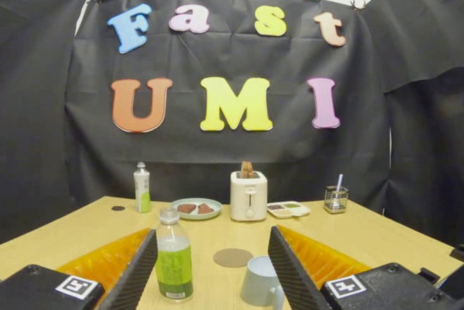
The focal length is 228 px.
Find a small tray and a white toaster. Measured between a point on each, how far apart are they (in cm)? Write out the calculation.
Small tray: pixel (288, 210), depth ≈ 80.1 cm
White toaster: pixel (248, 195), depth ≈ 73.5 cm
Gap across the image ≈ 19.1 cm
Depth gap = 80.1 − 73.5 = 6.6 cm
Straight-line distance = √(gap across the image² + depth gap²) = √(19.1² + 6.6²) = 20.2 cm
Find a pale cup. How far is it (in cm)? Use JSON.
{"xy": [261, 282], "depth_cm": 27.4}
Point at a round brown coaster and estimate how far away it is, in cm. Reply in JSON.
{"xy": [232, 258], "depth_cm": 46.3}
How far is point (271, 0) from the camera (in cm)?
111.8
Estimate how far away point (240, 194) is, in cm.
73.7
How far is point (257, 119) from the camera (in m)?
1.064
